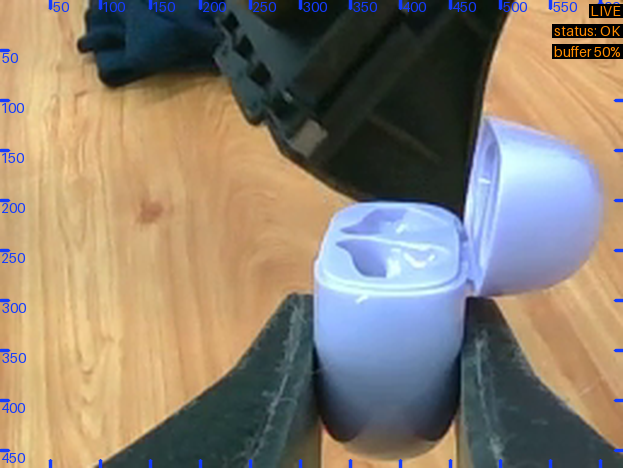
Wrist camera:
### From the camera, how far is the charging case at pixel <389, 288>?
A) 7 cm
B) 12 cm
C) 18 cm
B) 12 cm

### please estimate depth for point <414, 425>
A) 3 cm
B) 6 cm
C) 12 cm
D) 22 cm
C) 12 cm

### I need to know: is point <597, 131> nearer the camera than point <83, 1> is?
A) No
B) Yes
B) Yes

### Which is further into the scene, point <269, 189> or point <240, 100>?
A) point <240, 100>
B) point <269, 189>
B) point <269, 189>

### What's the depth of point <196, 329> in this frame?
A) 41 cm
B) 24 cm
A) 41 cm

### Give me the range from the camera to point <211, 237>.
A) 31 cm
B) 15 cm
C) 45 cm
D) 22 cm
C) 45 cm

